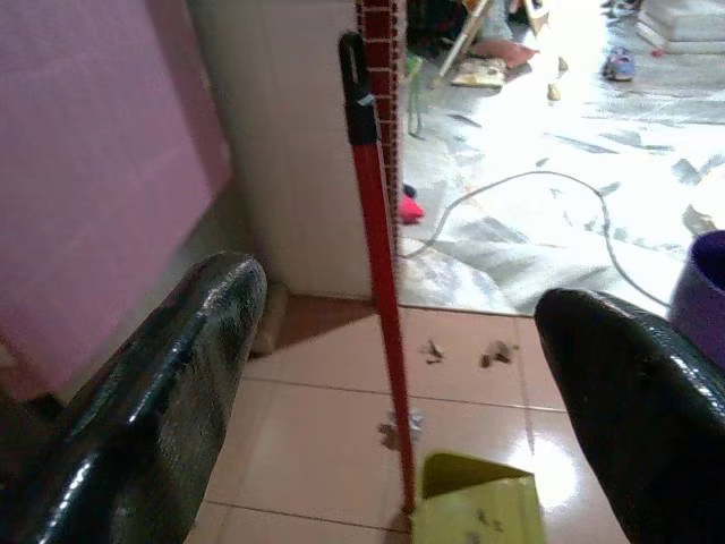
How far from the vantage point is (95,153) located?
57.2 cm

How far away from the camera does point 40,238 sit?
498 mm

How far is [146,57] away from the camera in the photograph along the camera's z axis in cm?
67.0

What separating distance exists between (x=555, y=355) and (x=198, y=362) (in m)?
0.07

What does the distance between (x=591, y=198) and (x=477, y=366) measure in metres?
0.89

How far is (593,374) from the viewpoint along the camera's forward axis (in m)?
0.08

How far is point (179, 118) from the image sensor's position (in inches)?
29.81

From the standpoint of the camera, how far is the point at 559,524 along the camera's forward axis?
85.4 centimetres

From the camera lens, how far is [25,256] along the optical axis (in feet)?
1.58

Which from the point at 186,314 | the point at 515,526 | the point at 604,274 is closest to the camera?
the point at 186,314

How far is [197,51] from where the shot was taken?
0.81 m

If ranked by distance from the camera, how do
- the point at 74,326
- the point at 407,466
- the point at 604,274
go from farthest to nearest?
the point at 604,274, the point at 407,466, the point at 74,326

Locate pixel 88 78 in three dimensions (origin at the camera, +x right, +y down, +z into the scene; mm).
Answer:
(-338, -230, 560)

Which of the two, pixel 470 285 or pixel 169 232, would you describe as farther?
pixel 470 285

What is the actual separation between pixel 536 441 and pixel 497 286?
480 mm

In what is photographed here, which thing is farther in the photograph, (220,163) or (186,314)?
(220,163)

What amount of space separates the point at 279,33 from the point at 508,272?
0.90m

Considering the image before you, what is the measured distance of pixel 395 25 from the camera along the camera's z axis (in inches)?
32.62

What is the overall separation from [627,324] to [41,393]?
2.022 ft

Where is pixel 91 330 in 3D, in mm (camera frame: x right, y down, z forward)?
(-343, 77, 571)

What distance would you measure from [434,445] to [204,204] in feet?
2.21

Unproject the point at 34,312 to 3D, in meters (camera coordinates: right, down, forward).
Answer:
(-0.356, 0.047, 0.493)
